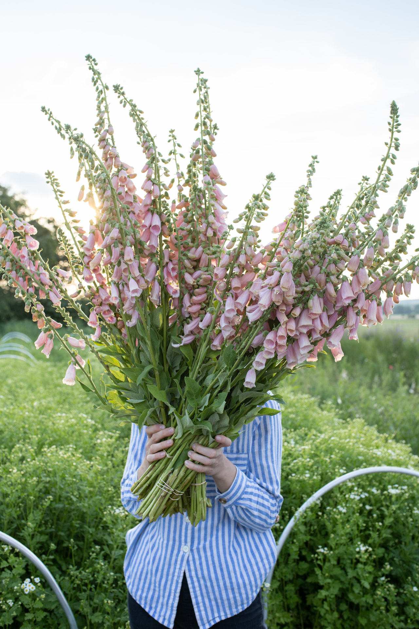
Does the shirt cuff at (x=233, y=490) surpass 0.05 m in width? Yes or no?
Yes.
